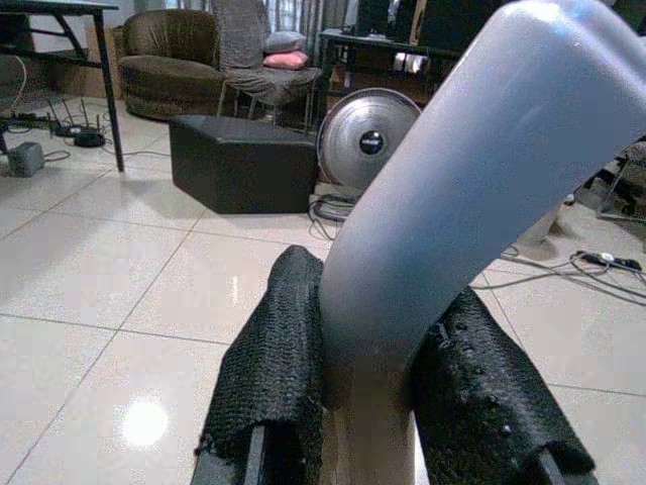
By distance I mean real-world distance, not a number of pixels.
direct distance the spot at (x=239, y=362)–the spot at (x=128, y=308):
106 centimetres
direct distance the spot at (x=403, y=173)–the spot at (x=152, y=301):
108 centimetres
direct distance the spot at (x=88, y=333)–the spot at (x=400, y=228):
104 centimetres
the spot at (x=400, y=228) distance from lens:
6 centimetres
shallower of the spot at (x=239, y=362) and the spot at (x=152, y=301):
the spot at (x=239, y=362)
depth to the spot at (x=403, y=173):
6 centimetres
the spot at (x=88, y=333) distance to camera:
92 centimetres
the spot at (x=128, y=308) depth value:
100 centimetres
